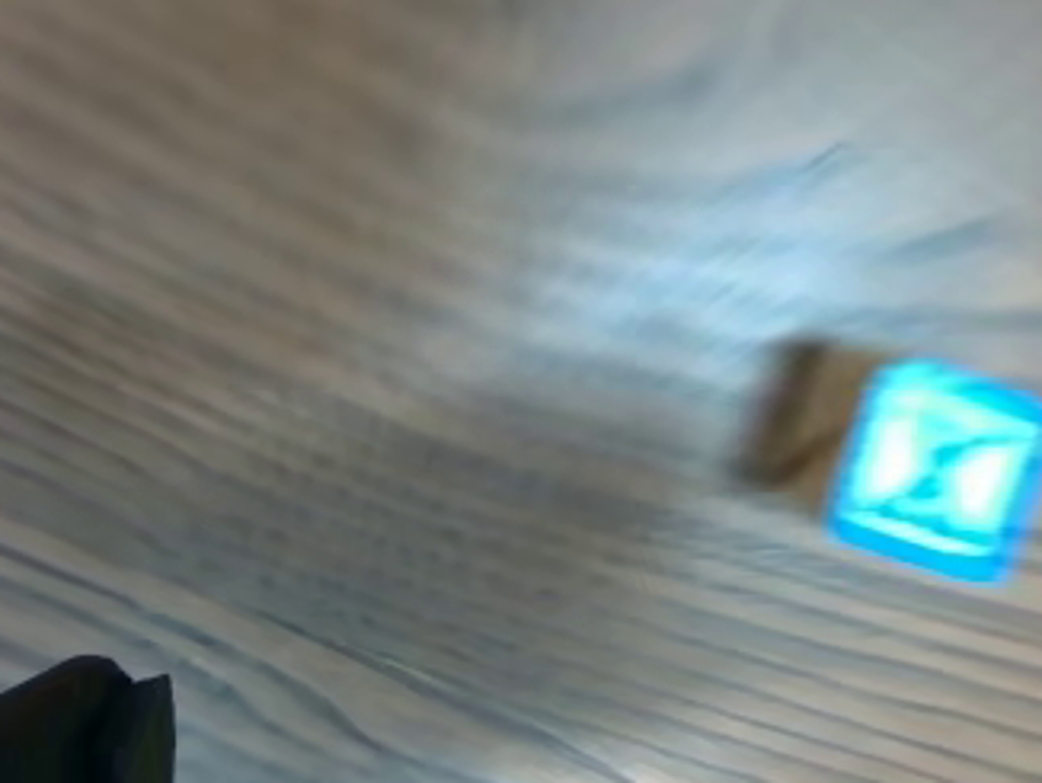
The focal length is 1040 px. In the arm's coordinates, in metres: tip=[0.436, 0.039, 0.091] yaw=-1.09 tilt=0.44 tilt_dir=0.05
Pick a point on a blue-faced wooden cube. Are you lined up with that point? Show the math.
Blue-faced wooden cube: at (950, 436)
Spot straight below the gripper: (533, 511)
Error right in the image ≈ 0.064 m
Error up in the image ≈ 0.017 m
Image right, in the arm's axes = (cos(yaw), sin(yaw)) = (cos(-1.09), sin(-1.09)) = (0.462, -0.887)
Image up, in the arm's axes = (-sin(yaw), cos(yaw)) = (0.887, 0.462)
Move = error right · image right + error up · image up = 0.064 · (0.462, -0.887) + 0.017 · (0.887, 0.462) = (0.045, -0.049) m
Goal = tip + move = (0.436, 0.039) + (0.045, -0.049) = (0.481, -0.010) m
Distance to move = √(0.045² + (-0.049)²) = 0.067 m
Lined up (within 0.02 m)? 0.067 ≥ 0.02, so no
